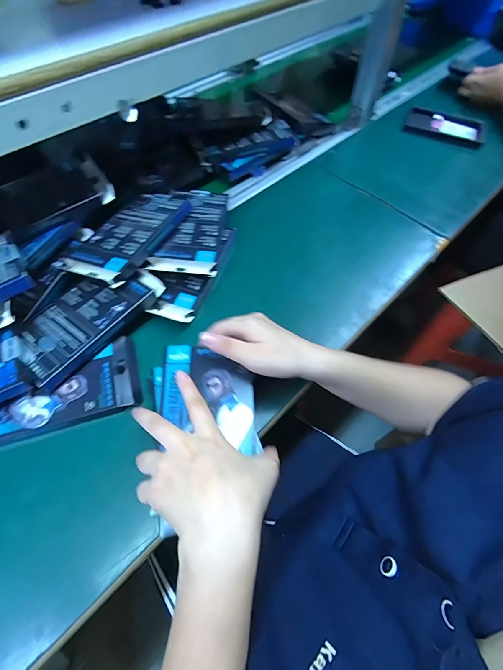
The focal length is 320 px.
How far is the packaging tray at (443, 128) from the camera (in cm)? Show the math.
Edges: (406, 118), (483, 138)
Physical span ≈ 17.1 cm
Apparent span = √((483 - 406)² + (138 - 118)²) = 80 px
Depth = focal length × physical span / apparent span = 320 × 17.1 / 80 = 68.4 cm
